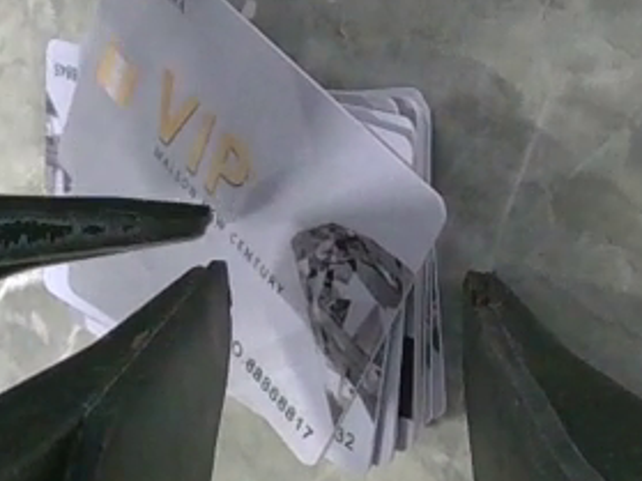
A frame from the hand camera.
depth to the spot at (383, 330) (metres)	0.147
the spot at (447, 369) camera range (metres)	0.160
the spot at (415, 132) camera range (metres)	0.151
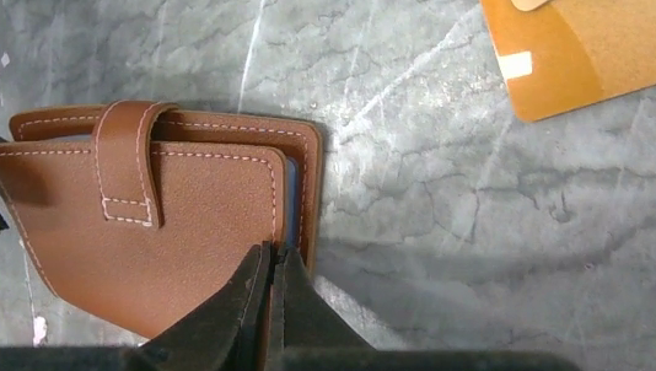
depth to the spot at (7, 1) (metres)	0.221
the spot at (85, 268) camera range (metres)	0.181
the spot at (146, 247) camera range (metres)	0.166
